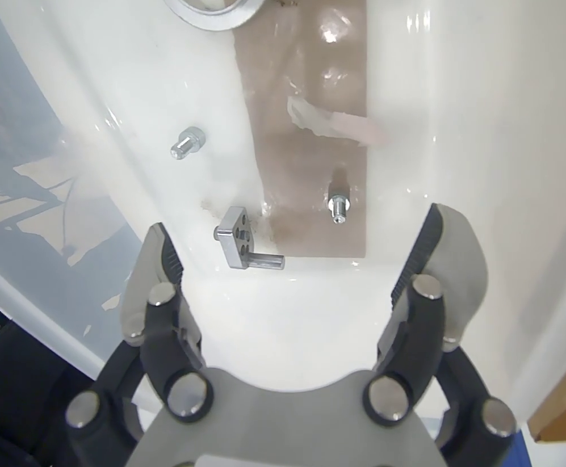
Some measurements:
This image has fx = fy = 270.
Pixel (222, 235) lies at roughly 16.0 centimetres from the camera.
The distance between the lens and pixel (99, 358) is 14.5 centimetres.
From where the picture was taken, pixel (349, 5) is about 10.0 centimetres away.
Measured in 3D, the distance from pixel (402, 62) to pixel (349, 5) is 3.2 centimetres.
